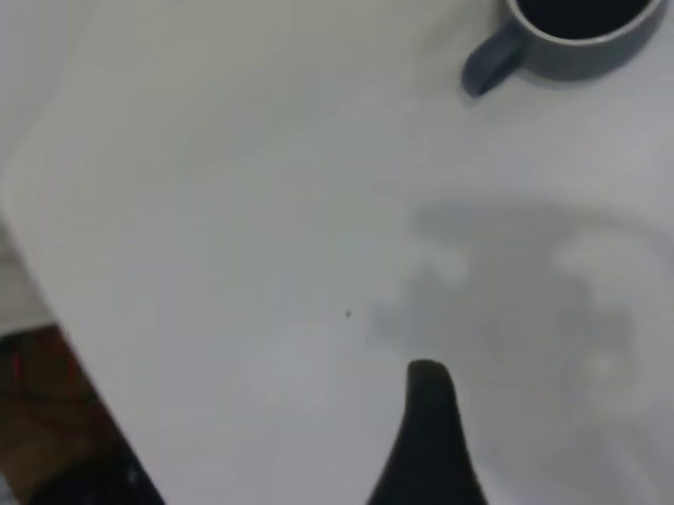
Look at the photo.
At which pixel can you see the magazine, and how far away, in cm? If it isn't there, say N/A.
N/A
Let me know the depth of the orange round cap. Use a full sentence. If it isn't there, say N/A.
N/A
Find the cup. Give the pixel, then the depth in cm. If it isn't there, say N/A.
<574, 47>, 33.4 cm
